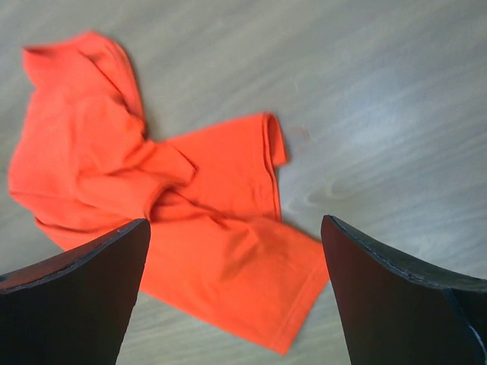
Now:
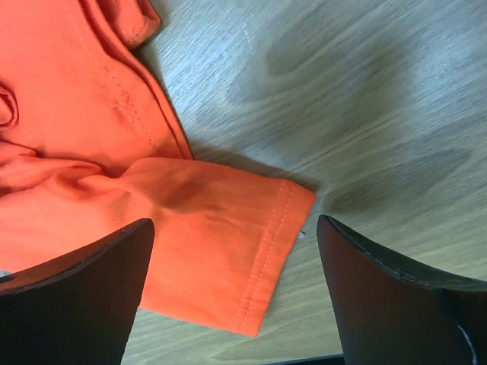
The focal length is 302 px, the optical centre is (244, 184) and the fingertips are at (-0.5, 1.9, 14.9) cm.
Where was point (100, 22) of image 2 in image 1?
[267, 154]
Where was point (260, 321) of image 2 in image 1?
[290, 341]
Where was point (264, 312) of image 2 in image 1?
[294, 336]
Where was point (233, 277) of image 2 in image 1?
[281, 305]
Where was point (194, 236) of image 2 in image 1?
[267, 270]
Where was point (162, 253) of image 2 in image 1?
[238, 282]
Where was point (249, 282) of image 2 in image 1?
[290, 310]
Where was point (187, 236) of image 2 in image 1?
[263, 269]
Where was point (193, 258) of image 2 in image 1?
[261, 286]
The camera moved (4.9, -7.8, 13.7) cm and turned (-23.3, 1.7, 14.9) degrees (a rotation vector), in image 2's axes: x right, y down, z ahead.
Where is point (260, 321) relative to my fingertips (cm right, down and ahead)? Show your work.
Same point in image 1: (290, 341)
Lens distortion: small
Without the rotation = (290, 341) rotated by (23.3, -1.7, -14.9) degrees = (296, 193)
Shift in y = 193 - 321 = -128 px
Pixels from centre = 193 - 184 = 9 px
Depth = (focal length * move down - pixels from centre * move ahead) / shift = (302 * (-7.8) - 9 * 13.7) / (-128) = (-2355.6 - 123.3) / (-128) = -2478.9 / (-128) = 19.4 cm
Right of the camera = (x - centre x) * depth / focal length = (260 - 244) * 19.4 / 302 = 1.0 cm
Down from the camera = (y - centre y) * depth / focal length = (321 - 184) * 19.4 / 302 = 8.8 cm
From the fingertips = (right, down, depth) - fingertips = (1.0, 8.8, 19.4) - (-0.5, 1.9, 14.9) = (1.5, 6.9, 4.5) cm
Between the fingers? no
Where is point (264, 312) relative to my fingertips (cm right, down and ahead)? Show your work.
Same point in image 1: (294, 336)
Lens distortion: small
Without the rotation = (294, 336) rotated by (23.3, -1.7, -14.9) degrees = (299, 188)
Shift in y = 188 - 312 = -124 px
Pixels from centre = 188 - 184 = 4 px
Depth = (focal length * move down - pixels from centre * move ahead) / shift = (302 * (-7.8) - 4 * 13.7) / (-124) = (-2355.6 - 54.8) / (-124) = -2410.4 / (-124) = 19.4 cm
Right of the camera = (x - centre x) * depth / focal length = (264 - 244) * 19.4 / 302 = 1.3 cm
Down from the camera = (y - centre y) * depth / focal length = (312 - 184) * 19.4 / 302 = 8.2 cm
From the fingertips = (right, down, depth) - fingertips = (1.3, 8.2, 19.4) - (-0.5, 1.9, 14.9) = (1.8, 6.3, 4.5) cm
Between the fingers? no
